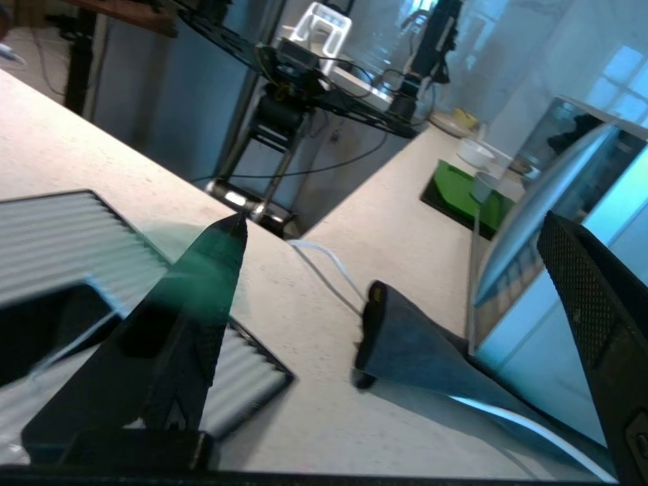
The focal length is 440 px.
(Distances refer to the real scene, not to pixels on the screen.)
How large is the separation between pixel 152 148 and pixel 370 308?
1.673 metres

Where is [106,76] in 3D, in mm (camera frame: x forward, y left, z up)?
(1791, 853, 657)

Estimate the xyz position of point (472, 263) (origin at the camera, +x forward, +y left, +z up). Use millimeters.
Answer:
(656, -229, -31)

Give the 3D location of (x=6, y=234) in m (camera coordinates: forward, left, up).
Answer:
(0.166, 0.114, 0.003)

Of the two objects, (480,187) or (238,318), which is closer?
(238,318)

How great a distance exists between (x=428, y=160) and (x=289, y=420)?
88.7 cm

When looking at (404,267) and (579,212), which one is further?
(404,267)

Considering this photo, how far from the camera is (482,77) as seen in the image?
6.051ft

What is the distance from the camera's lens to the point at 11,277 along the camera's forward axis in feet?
0.501

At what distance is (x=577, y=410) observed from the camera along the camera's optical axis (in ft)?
1.320

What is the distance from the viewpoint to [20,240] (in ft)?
0.546

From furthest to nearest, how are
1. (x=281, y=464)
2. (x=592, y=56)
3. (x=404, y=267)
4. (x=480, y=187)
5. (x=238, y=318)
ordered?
1. (x=592, y=56)
2. (x=480, y=187)
3. (x=404, y=267)
4. (x=238, y=318)
5. (x=281, y=464)

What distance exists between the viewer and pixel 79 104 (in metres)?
1.472

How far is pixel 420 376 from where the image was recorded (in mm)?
372

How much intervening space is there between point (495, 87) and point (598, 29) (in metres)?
0.645

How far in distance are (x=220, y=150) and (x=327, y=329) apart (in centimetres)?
141.7

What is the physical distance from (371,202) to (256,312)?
37.3 centimetres

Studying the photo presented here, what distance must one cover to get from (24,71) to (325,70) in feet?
5.833

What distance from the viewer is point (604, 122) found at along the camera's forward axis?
0.426 meters

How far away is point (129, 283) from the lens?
172mm

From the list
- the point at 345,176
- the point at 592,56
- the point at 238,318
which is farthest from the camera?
the point at 345,176

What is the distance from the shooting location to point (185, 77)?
1.655 metres

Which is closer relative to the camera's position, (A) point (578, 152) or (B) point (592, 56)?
(A) point (578, 152)
